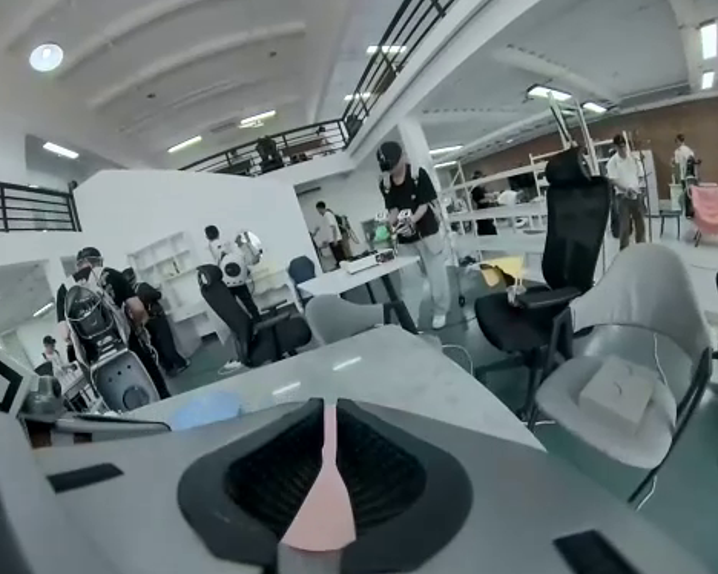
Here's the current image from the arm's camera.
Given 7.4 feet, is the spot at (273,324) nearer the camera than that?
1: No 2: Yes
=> 2
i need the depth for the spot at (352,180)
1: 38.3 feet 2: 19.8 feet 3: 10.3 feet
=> 2
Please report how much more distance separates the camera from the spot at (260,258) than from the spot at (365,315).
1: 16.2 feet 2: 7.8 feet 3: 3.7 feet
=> 2
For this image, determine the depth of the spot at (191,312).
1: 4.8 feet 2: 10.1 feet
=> 2
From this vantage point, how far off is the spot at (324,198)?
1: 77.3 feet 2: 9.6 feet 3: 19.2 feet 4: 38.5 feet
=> 3
